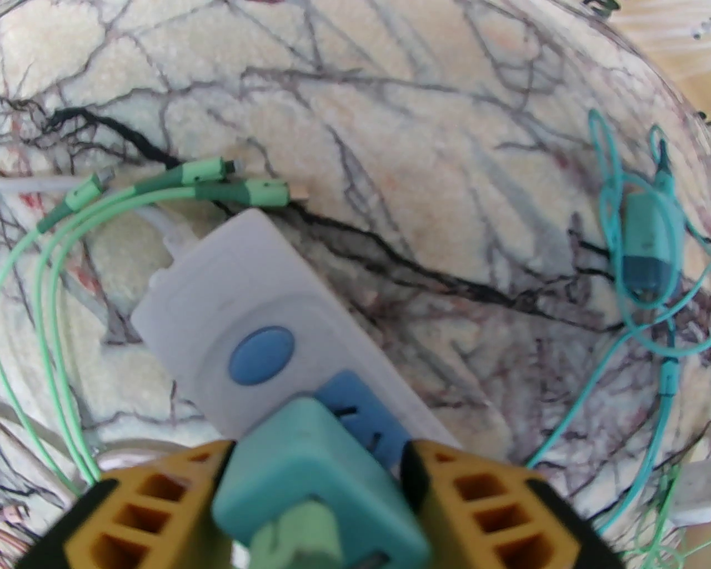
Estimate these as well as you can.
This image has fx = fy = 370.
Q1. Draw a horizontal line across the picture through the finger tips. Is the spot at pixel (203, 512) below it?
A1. yes

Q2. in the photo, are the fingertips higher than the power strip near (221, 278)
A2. no

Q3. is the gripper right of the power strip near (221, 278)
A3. yes

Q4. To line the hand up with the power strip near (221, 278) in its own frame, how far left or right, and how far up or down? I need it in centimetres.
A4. 2.1 centimetres to the left; 3.7 centimetres up

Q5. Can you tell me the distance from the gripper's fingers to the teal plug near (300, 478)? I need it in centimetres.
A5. 4.1 centimetres

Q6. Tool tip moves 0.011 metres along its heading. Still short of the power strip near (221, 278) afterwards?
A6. yes

